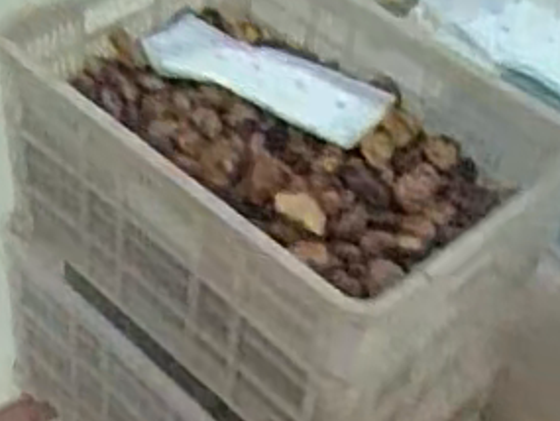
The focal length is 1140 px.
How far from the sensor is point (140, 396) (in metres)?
1.440

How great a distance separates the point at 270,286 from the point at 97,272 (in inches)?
13.33

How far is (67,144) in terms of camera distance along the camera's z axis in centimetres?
129.7

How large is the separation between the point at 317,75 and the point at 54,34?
341 millimetres

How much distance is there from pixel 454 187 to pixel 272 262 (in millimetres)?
330

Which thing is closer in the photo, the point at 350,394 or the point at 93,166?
the point at 350,394

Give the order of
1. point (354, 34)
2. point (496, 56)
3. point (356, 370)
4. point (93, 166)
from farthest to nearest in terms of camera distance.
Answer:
point (496, 56) > point (354, 34) > point (93, 166) > point (356, 370)

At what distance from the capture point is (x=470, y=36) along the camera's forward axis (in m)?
1.876

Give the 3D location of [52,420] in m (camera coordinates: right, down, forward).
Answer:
(-0.320, 0.294, 1.603)

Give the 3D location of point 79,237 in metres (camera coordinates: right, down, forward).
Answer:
(-0.244, 0.032, 1.389)

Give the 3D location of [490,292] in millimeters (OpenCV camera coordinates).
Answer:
(228, 88, 1251)

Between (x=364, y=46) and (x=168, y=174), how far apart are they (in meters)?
0.419

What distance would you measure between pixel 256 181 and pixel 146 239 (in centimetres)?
14.7

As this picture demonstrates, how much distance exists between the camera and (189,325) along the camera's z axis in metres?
1.302

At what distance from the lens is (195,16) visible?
1526 mm

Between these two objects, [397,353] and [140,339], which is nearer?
[397,353]

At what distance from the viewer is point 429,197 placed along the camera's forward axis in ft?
4.412

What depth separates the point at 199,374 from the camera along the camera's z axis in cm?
132.7

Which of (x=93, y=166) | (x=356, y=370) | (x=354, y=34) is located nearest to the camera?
(x=356, y=370)

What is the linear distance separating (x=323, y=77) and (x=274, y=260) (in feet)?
1.292

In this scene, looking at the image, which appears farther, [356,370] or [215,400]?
[215,400]

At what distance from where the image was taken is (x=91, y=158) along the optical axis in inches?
50.51

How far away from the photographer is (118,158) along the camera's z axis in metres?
1.246
